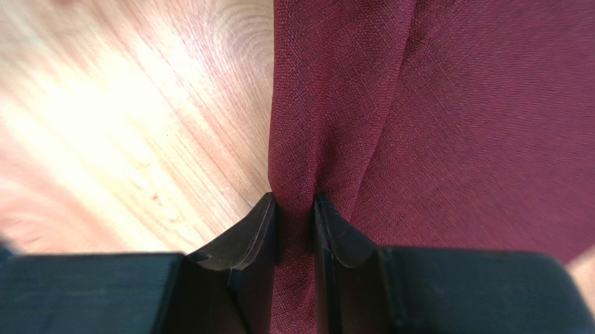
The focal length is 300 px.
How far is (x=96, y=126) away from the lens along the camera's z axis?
0.471 feet

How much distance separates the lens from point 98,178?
0.152 meters

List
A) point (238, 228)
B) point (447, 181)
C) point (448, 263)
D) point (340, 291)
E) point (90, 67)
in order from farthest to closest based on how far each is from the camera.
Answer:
1. point (447, 181)
2. point (90, 67)
3. point (238, 228)
4. point (340, 291)
5. point (448, 263)

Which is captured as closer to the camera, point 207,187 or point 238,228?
point 238,228

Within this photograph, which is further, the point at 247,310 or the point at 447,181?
the point at 447,181

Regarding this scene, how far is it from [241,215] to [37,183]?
0.344ft

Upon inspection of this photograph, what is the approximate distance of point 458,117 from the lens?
148 millimetres

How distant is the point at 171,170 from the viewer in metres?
0.152

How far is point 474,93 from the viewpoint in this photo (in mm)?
145

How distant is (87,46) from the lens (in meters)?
0.133

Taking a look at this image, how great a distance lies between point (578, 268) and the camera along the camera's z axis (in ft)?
0.586

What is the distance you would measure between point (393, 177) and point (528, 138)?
0.073 metres

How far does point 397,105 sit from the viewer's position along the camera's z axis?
0.472ft

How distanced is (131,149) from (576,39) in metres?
0.218

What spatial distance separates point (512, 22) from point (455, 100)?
0.135 ft

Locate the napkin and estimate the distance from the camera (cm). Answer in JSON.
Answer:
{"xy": [454, 125], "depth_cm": 14.9}

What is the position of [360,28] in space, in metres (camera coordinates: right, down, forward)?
(0.028, -0.058, 0.126)

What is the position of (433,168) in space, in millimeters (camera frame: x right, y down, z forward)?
(73, 1, 155)
